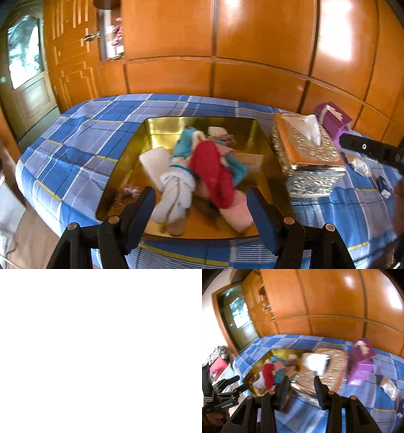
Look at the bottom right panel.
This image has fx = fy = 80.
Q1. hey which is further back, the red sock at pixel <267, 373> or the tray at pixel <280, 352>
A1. The tray

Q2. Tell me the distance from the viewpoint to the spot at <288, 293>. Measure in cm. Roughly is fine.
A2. Approx. 43 centimetres

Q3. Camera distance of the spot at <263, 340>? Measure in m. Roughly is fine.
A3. Approx. 0.79 metres

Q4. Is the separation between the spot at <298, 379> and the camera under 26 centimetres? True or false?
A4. True

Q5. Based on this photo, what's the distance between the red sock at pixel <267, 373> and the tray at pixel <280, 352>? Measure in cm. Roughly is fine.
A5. Approx. 20 centimetres

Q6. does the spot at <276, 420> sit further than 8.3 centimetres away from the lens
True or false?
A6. True

